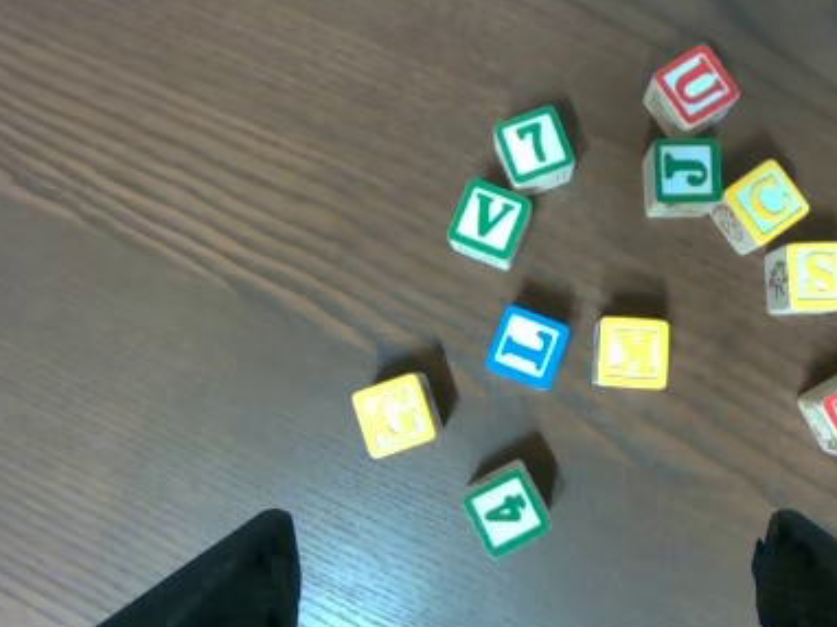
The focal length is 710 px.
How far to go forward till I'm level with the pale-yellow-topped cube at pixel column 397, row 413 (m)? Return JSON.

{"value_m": 0.186}

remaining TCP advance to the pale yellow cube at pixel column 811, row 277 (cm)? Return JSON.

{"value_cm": 21.9}

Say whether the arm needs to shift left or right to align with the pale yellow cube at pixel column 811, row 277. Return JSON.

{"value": "right"}

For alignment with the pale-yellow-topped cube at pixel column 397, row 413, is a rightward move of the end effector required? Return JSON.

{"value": false}

